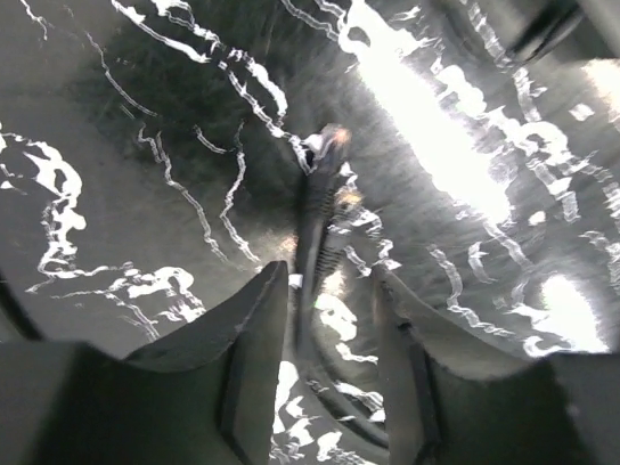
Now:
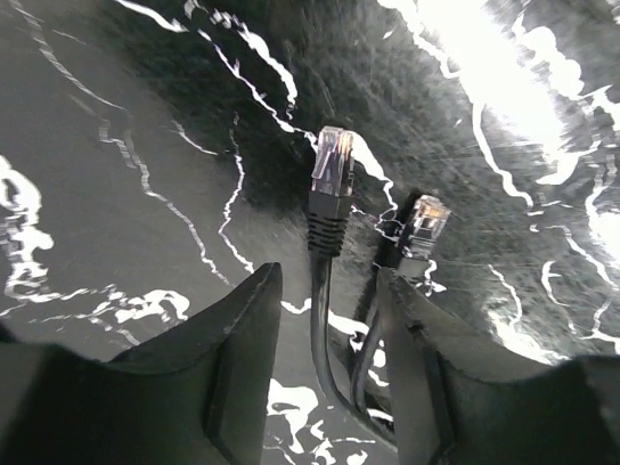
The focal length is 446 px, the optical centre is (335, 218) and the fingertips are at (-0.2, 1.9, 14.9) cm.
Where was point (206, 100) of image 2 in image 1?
[221, 111]
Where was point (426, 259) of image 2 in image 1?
[384, 240]
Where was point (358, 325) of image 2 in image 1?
[333, 300]
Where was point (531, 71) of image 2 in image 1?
[445, 99]
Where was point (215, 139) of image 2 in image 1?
[225, 140]
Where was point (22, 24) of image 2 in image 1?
[92, 53]
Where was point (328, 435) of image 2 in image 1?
[307, 412]
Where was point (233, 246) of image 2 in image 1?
[232, 228]
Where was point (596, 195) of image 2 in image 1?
[504, 189]
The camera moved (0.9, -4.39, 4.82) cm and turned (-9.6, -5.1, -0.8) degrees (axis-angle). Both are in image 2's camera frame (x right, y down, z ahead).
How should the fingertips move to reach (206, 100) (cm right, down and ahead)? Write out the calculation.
Same point in image 1: (221, 111)
Lens distortion: small
Without the rotation = (221, 111) rotated by (9.6, 5.1, 0.8) degrees = (259, 29)
Parallax in y = 29 - 100 = -71 px
Pixels from centre = 29 - 218 = -189 px
Depth = (focal length · move down - pixels from centre · move ahead) / parallax = (446 · (-4.39) - (-189) · 4.82) / (-71) = (-1957.94 - (-910.98)) / (-71) = -1046.96 / (-71) = 14.7 cm
Right of the camera = (x - centre x) · depth / focal length = (206 - 335) · 14.7 / 446 = -4.3 cm
Down from the camera = (y - centre y) · depth / focal length = (100 - 218) · 14.7 / 446 = -3.9 cm
From the fingertips = (right, down, depth) - fingertips = (-4.3, -3.9, 14.7) - (-0.2, 1.9, 14.9) = (-4.1, -5.8, -0.2) cm
If I closed now, would that point be between the fingertips? no
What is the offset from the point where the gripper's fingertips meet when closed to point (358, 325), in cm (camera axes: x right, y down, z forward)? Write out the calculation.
Same point in image 1: (333, 300)
Lens distortion: small
Without the rotation = (333, 300) rotated by (9.6, 5.1, 0.8) degrees = (372, 225)
Parallax in y = 225 - 325 = -100 px
Pixels from centre = 225 - 218 = 7 px
Depth = (focal length · move down - pixels from centre · move ahead) / parallax = (446 · (-4.39) - 7 · 4.82) / (-100) = (-1957.94 - 33.74) / (-100) = -1991.68 / (-100) = 19.9 cm
Right of the camera = (x - centre x) · depth / focal length = (358 - 335) · 19.9 / 446 = 1.0 cm
Down from the camera = (y - centre y) · depth / focal length = (325 - 218) · 19.9 / 446 = 4.8 cm
From the fingertips = (right, down, depth) - fingertips = (1.0, 4.8, 19.9) - (-0.2, 1.9, 14.9) = (1.2, 2.9, 5.0) cm
If I closed now, would that point be between the fingertips? no
